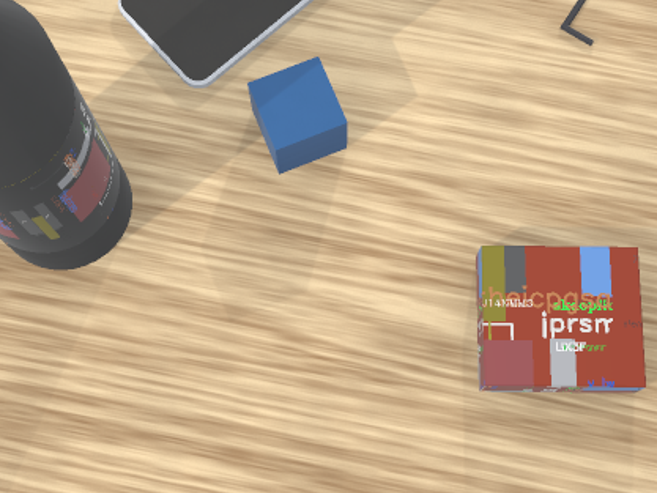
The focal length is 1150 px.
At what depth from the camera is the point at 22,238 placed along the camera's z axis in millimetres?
572

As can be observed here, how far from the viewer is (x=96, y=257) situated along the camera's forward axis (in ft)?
2.08

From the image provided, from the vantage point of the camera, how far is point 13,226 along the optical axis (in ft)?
1.80

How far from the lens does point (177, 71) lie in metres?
0.66

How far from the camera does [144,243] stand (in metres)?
0.64

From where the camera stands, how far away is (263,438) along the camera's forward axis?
61.6 centimetres

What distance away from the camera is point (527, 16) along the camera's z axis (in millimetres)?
676

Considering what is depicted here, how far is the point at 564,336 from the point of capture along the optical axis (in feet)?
1.98

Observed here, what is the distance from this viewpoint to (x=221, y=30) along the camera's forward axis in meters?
0.67
